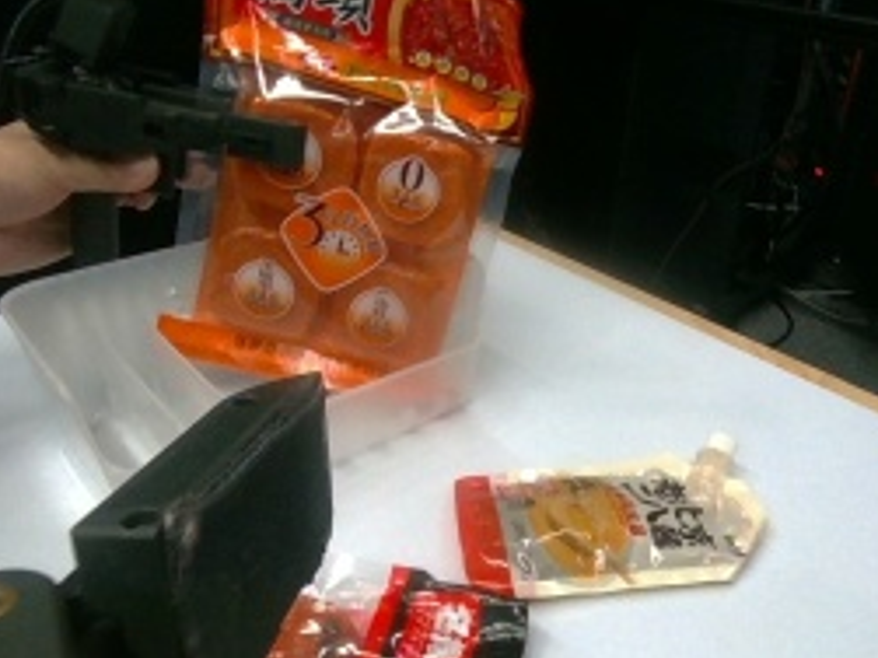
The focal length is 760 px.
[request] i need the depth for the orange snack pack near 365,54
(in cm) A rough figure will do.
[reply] 42 cm.
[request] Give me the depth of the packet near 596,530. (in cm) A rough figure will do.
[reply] 38 cm.
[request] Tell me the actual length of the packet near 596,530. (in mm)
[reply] 164 mm.
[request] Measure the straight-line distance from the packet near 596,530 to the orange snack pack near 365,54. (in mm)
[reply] 289 mm.
